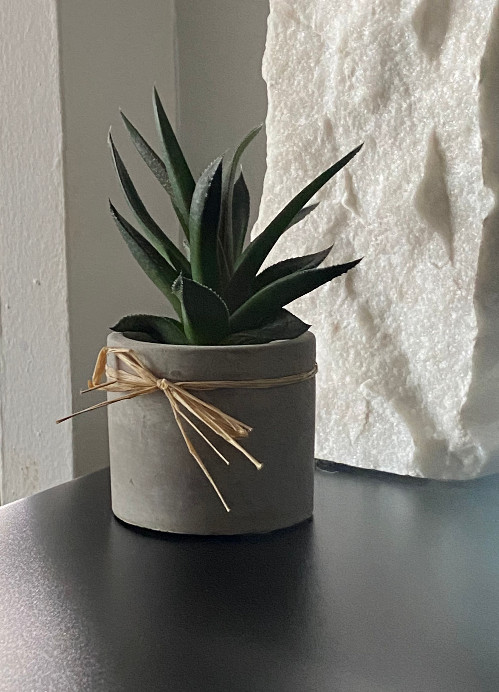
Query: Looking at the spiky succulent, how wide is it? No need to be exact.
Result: 122 mm.
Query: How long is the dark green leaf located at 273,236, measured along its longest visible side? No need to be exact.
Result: 91 mm.
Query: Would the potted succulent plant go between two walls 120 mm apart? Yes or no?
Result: Yes.
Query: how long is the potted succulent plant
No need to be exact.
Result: 193 mm.
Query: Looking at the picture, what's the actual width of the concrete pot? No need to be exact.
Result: 88 mm.
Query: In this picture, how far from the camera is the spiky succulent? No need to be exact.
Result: 523 mm.
